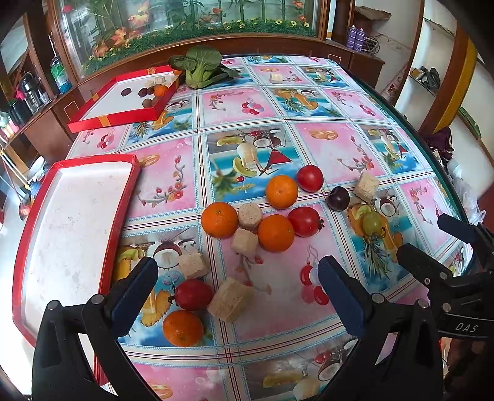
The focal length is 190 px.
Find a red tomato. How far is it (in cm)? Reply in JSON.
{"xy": [309, 176], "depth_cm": 20.4}
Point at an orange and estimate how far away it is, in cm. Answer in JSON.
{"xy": [275, 231], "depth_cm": 16.5}
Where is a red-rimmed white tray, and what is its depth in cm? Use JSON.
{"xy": [95, 184], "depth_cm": 23.1}
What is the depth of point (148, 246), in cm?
19.2
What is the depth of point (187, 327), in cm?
12.5
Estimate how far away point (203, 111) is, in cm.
31.8
